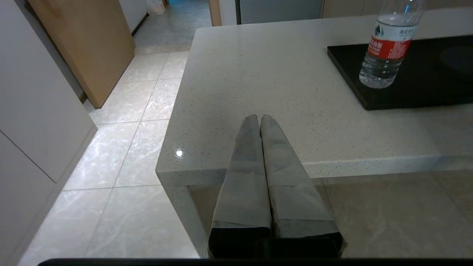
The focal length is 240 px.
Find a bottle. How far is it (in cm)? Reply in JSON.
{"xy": [401, 12], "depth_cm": 39.3}
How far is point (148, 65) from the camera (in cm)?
260.8
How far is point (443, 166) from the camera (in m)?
0.372
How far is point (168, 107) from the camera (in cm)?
198.4
